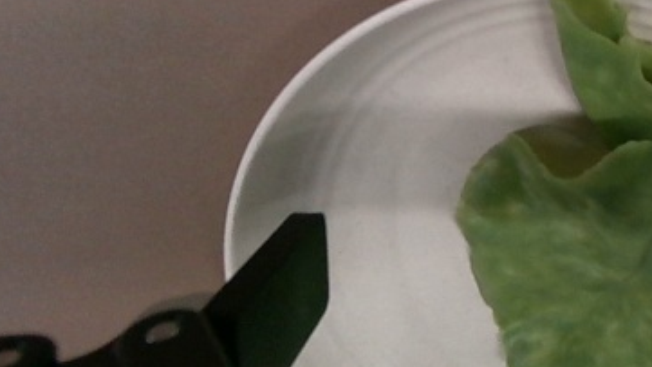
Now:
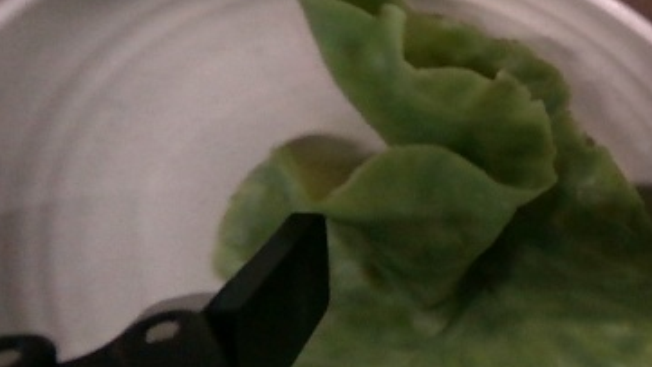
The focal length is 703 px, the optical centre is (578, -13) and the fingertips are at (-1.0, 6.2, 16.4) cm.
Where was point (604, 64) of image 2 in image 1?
out of view
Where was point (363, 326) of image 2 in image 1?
[568, 270]
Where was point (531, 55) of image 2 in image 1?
out of view
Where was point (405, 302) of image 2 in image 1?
[606, 254]
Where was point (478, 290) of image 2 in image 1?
out of view
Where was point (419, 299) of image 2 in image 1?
[617, 252]
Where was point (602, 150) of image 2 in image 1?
out of view
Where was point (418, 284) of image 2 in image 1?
[619, 241]
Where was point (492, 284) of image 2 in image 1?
out of view
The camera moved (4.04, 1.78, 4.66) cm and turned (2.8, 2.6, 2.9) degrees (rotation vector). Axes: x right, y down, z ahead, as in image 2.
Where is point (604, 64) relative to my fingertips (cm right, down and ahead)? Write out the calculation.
Same point in image 1: out of view, so can't triangulate
Depth by eye: about 14.7 cm
Right of the camera = (x - centre x) * depth / focal length = (604 - 578) * 14.7 / 703 = 0.5 cm
Down from the camera = (y - centre y) * depth / focal length = (64 - (-13)) * 14.7 / 703 = 1.6 cm
Offset = (right, down, depth) - fingertips = (0.5, 1.6, 14.7) - (-1.0, 6.2, 16.4) = (1.5, -4.6, -1.7) cm
Is that point where the fingertips would close? no
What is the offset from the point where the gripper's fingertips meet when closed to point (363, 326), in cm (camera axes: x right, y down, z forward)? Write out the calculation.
Same point in image 1: (568, 270)
Lens distortion: small
With the camera's turn undone = (568, 270) rotated by (-2.8, -2.6, -2.9) degrees = (551, 312)
Shift in x = 551 - 363 = 188 px
Pixels from centre = 551 - 578 = -27 px
Depth = (focal length * move right - pixels from centre * move ahead) / shift = (703 * 4.04 - (-27) * 4.66) / 188 = (2840.12 - (-125.82)) / 188 = 2965.94 / 188 = 15.8 cm
Right of the camera = (x - centre x) * depth / focal length = (363 - 578) * 15.8 / 703 = -4.8 cm
Down from the camera = (y - centre y) * depth / focal length = (326 - (-13)) * 15.8 / 703 = 7.6 cm
Offset = (right, down, depth) - fingertips = (-4.8, 7.6, 15.8) - (-1.0, 6.2, 16.4) = (-3.8, 1.4, -0.6) cm
Is that point where the fingertips would close? maybe
